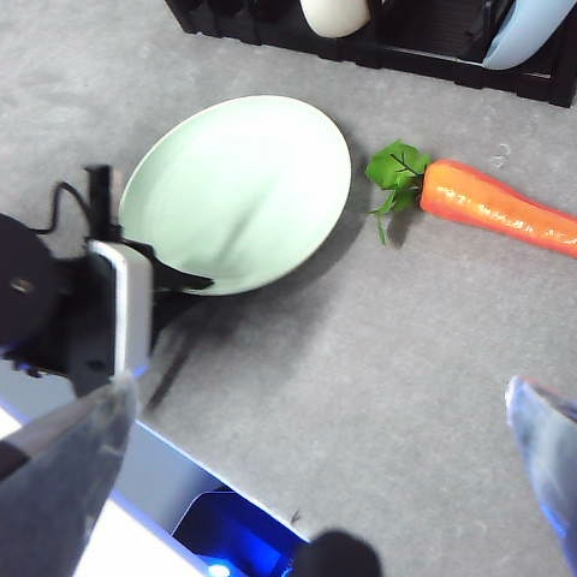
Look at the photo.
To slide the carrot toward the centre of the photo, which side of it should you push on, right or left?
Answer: Right.
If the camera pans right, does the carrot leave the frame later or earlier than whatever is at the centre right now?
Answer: Later.
